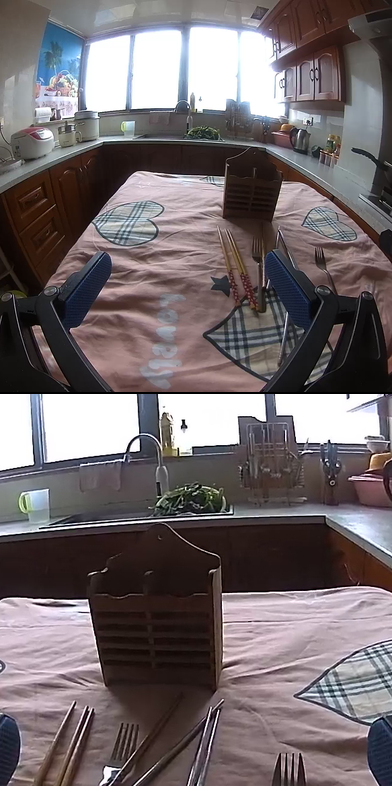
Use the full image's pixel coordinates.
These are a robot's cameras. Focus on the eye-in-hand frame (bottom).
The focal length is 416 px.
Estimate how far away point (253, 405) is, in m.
2.05
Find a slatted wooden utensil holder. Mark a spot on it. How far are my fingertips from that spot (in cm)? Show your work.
Where the fingertips would meet: pixel (196, 709), depth: about 12.9 cm
Slatted wooden utensil holder: pixel (158, 630), depth: about 46.3 cm
Forward = object depth - fingertip depth = 46.3 - 12.9 = 33.4 cm
Right of the fingertips: about -4.0 cm
Down from the fingertips: about 0.3 cm
Straight-line distance = sqrt(forward^2 + right^2 + down^2) = sqrt(33.4^2 + (-4.0)^2 + 0.3^2) = 33.6 cm
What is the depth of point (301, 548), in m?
1.50
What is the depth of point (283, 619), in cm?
65.7
